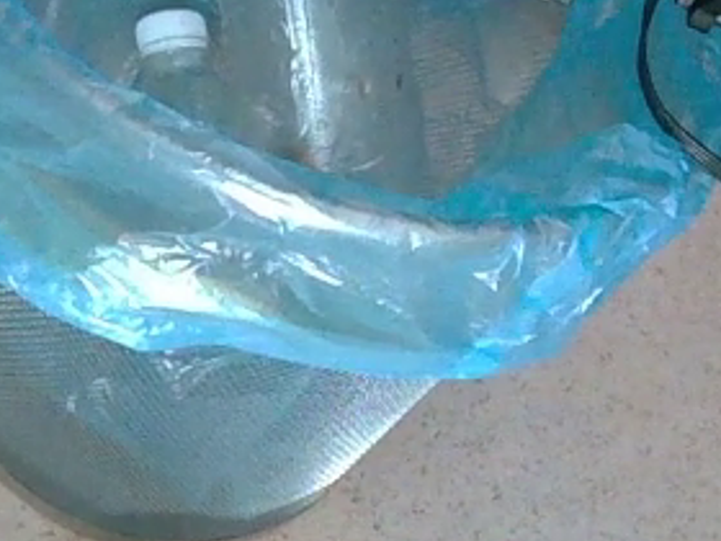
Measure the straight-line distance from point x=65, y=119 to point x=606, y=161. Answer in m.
0.139 m

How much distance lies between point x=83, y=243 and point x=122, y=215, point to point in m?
0.013 m

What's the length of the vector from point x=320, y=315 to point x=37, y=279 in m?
0.069 m

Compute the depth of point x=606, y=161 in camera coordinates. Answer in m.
0.269 m

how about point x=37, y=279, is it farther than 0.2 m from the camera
yes

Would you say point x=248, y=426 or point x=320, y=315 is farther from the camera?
point x=248, y=426

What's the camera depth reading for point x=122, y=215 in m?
0.232 m

